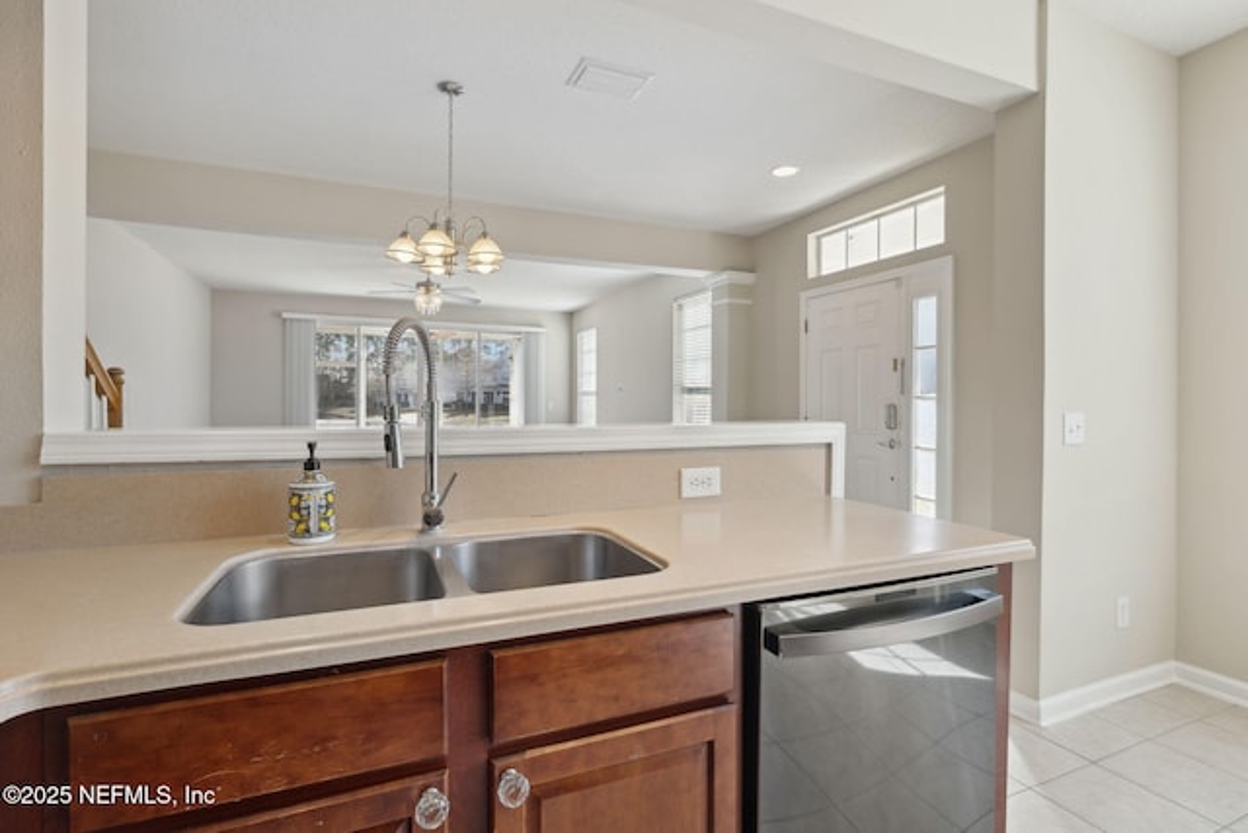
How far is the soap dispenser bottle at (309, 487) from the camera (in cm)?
125.5
